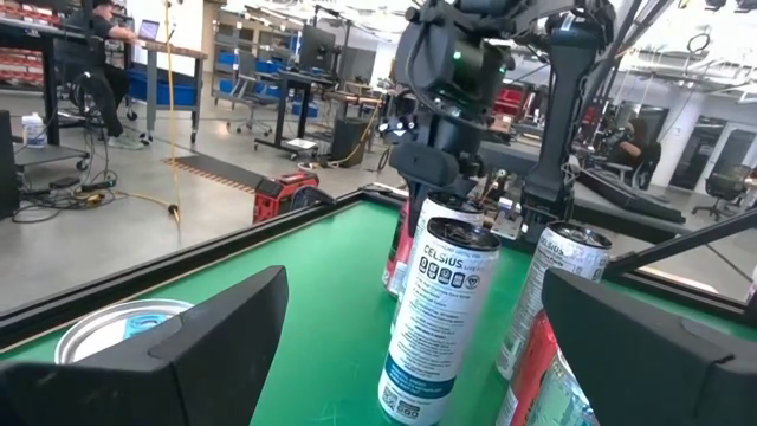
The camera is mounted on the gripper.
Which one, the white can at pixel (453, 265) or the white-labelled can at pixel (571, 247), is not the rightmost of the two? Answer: the white can
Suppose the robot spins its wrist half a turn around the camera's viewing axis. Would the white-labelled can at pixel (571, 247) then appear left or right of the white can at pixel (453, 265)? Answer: left
